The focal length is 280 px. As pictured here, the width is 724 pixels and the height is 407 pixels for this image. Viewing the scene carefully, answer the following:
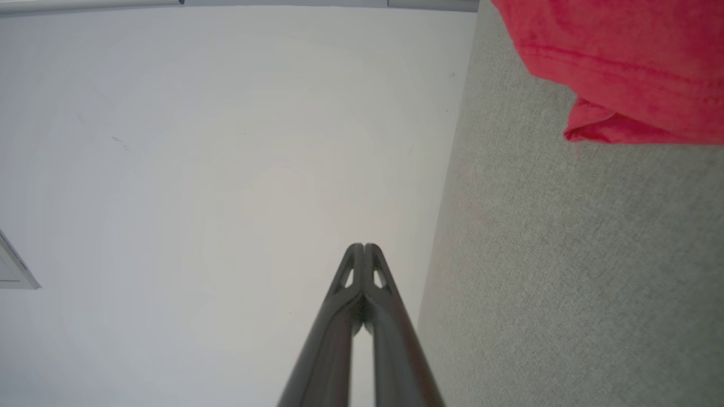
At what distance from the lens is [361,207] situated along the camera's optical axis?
665 mm

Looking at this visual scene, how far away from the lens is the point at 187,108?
0.524 metres

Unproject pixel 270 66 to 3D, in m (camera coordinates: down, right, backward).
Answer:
(-0.295, -0.173, -0.516)

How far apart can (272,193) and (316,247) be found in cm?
16.8

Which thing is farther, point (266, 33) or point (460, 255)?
point (266, 33)

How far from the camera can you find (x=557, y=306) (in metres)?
0.164

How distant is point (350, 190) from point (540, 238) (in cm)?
50.0

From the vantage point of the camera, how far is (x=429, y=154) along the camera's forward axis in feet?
2.020

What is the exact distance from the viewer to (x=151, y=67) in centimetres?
49.1

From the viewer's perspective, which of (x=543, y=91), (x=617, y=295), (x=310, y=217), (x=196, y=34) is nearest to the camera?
(x=617, y=295)

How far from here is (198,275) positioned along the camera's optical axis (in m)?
0.659

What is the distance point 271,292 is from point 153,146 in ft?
1.325

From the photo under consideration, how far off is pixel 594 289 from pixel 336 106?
0.553m

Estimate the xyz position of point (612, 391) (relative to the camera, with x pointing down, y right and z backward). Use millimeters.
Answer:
(82, 123, -130)

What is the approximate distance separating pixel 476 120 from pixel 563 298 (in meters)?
0.193

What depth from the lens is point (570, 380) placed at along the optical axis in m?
0.154

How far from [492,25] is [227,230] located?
602mm

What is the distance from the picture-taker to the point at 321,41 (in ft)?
1.713

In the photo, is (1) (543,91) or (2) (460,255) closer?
(1) (543,91)

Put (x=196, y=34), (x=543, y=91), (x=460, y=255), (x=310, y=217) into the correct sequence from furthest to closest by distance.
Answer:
1. (x=310, y=217)
2. (x=196, y=34)
3. (x=460, y=255)
4. (x=543, y=91)

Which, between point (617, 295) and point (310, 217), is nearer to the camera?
point (617, 295)

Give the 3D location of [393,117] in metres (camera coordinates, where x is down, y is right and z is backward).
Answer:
(-0.223, 0.064, -0.579)

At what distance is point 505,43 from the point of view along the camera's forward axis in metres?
0.227
